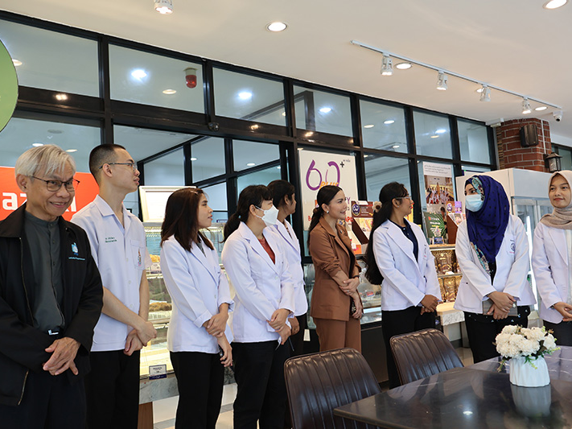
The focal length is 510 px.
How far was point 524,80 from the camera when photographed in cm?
615

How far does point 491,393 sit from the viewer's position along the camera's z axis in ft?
6.10

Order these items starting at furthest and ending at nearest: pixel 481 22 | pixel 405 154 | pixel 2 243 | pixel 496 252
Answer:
pixel 405 154
pixel 481 22
pixel 496 252
pixel 2 243

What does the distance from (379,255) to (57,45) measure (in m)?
3.08

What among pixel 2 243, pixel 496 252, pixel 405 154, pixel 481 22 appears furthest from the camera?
pixel 405 154

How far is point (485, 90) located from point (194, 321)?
16.1ft

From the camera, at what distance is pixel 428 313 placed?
12.7 ft

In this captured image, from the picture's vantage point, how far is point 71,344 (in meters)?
1.96

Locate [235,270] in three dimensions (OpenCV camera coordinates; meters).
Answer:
(-0.31, 0.35, 3.13)

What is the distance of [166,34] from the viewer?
14.4 ft

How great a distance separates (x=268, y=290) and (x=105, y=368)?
1.11 metres

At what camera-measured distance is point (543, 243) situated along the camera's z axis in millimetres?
3579

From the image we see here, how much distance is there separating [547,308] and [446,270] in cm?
275

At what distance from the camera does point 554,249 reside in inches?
137

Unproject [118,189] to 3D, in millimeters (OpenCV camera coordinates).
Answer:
(-860, -128, 2630)

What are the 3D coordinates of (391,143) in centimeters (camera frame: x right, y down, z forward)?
(141, -94, 679)

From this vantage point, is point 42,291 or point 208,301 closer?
point 42,291

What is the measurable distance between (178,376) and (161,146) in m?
5.49

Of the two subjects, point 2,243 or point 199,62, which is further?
point 199,62

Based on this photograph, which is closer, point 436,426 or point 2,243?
point 436,426

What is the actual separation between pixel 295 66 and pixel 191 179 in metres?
2.57

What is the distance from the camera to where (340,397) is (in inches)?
80.7

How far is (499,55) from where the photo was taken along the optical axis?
527 centimetres
